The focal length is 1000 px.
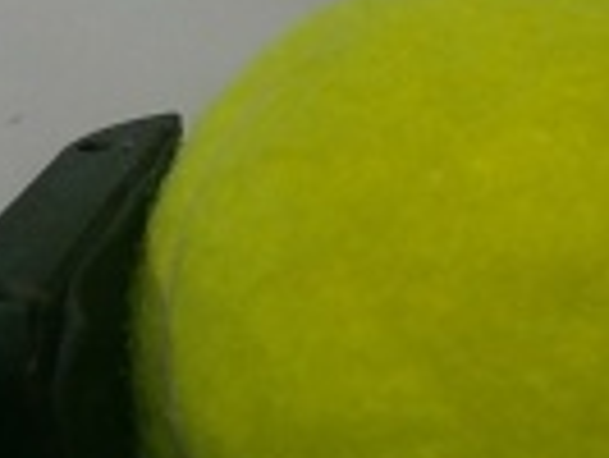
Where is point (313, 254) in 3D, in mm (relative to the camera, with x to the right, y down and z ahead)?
(1, 2, 69)

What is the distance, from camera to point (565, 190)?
65 millimetres

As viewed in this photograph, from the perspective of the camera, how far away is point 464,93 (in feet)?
0.23

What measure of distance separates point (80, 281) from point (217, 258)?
0.01m

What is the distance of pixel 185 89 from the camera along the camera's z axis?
13.3 centimetres

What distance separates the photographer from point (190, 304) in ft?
0.24

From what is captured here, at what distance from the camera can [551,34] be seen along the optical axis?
71 millimetres

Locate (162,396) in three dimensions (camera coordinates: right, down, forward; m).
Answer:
(-0.010, 0.012, 0.077)

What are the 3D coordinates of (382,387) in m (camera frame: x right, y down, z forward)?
(0.005, 0.010, 0.067)

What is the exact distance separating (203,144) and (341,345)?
2.3 centimetres

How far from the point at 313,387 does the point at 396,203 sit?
0.044 ft

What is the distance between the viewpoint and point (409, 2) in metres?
0.08

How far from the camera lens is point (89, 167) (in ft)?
0.29

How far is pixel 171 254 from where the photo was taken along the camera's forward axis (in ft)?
0.26

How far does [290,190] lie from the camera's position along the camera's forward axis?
71mm

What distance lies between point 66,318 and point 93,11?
74mm
